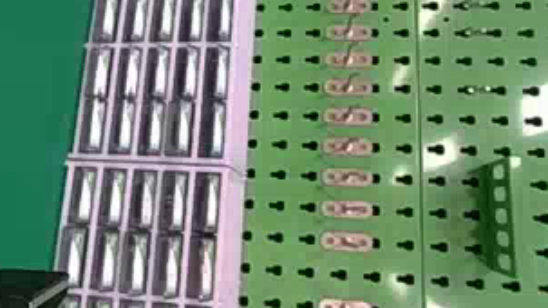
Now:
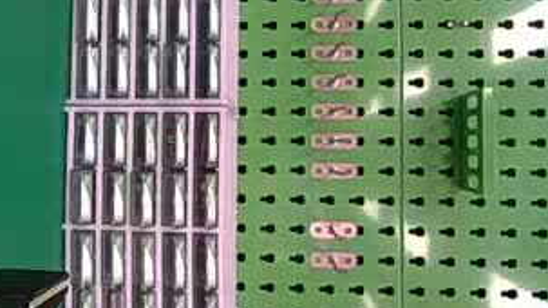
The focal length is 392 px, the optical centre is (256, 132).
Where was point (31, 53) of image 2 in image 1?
[35, 105]
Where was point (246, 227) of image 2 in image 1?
[249, 300]
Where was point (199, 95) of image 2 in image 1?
[202, 154]
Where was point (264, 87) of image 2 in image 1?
[275, 149]
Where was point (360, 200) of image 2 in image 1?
[376, 276]
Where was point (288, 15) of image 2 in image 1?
[301, 77]
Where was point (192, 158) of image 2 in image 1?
[190, 221]
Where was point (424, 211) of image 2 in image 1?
[449, 293]
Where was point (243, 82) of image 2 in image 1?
[252, 143]
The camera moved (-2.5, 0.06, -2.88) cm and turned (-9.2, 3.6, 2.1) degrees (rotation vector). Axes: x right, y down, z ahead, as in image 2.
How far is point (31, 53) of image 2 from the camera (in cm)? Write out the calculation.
Same point in image 1: (35, 105)
Lens distortion: small
Corrected for the turn = (35, 105) rotated by (9.2, -3.6, -2.1) degrees = (-7, 47)
Disparity in x = -7 − 31 = -38 px
Pixels from centre = -7 − 256 = -263 px
Depth = (focal length × move right − pixels from centre × move ahead) / disparity = (392 × (-2.5) − (-263) × (-2.88)) / (-38) = (-980 − 757.44) / (-38) = -1737.44 / (-38) = 45.7 cm
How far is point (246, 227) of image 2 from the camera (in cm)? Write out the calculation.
Same point in image 1: (249, 300)
Lens distortion: small
Corrected for the turn = (249, 300) rotated by (9.2, -3.6, -2.1) degrees = (230, 231)
Disparity in x = 230 − 246 = -16 px
Pixels from centre = 230 − 256 = -26 px
Depth = (focal length × move right − pixels from centre × move ahead) / disparity = (392 × (-2.5) − (-26) × (-2.88)) / (-16) = (-980 − 74.88) / (-16) = -1054.88 / (-16) = 65.9 cm
